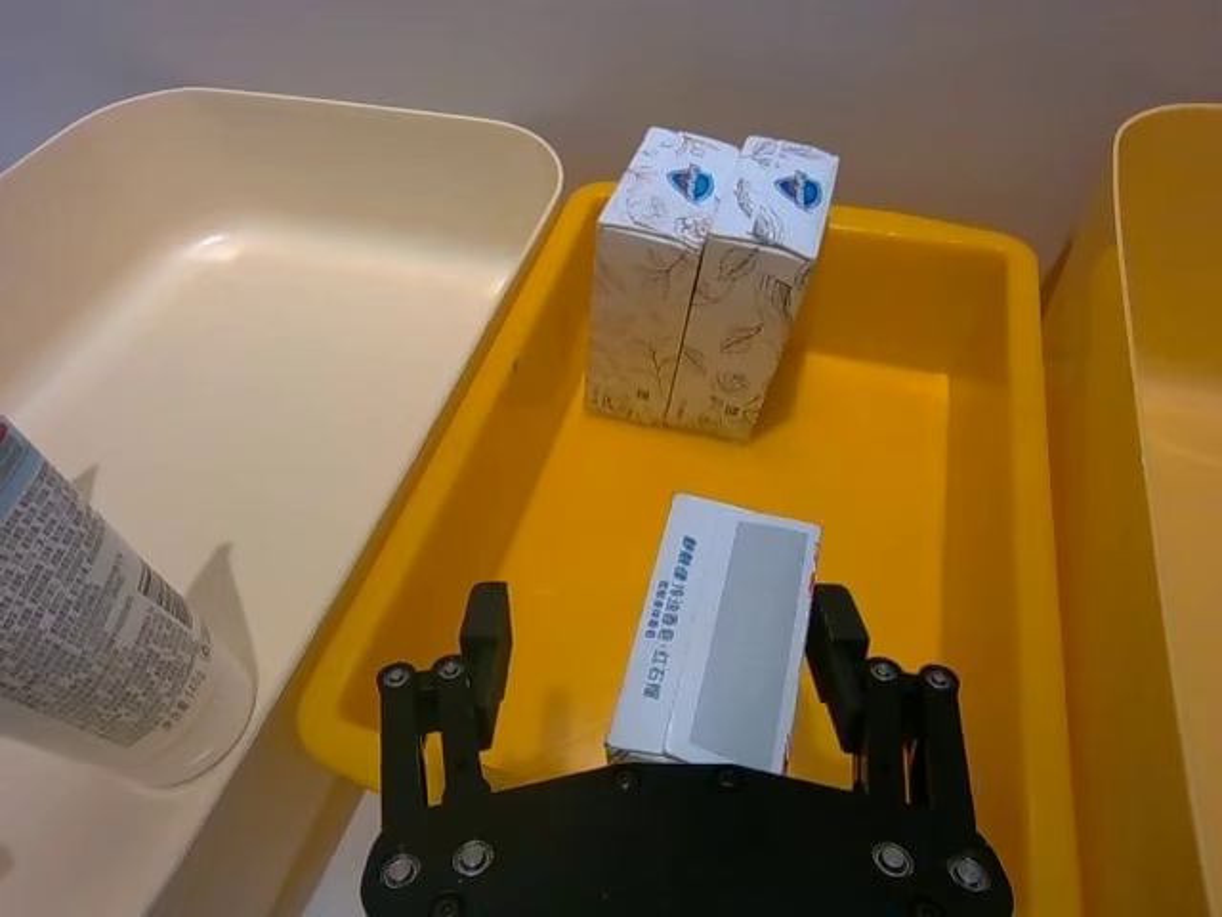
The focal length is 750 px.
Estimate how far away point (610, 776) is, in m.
0.121
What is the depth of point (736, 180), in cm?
25.0
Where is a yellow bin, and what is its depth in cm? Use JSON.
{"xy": [902, 425], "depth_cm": 31.5}
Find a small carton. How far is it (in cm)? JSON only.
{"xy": [760, 249], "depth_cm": 23.4}
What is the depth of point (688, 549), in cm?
16.8
